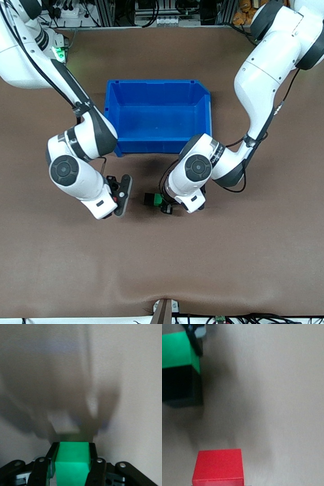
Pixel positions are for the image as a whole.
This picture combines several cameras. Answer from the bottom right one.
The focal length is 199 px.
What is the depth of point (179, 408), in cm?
22.9
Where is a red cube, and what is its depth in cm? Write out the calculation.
Position in the image: (218, 480)
Opposite edges: (193, 484), (243, 481)
Size in the image = √((243 − 193)² + (484 − 481)²) = 50 px
Real size ≈ 3.3 cm
Distance from the camera = focal length × real size ÷ size in the image = 199 × 3.3 ÷ 50 = 13.1 cm
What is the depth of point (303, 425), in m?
0.225
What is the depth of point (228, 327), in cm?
22.9
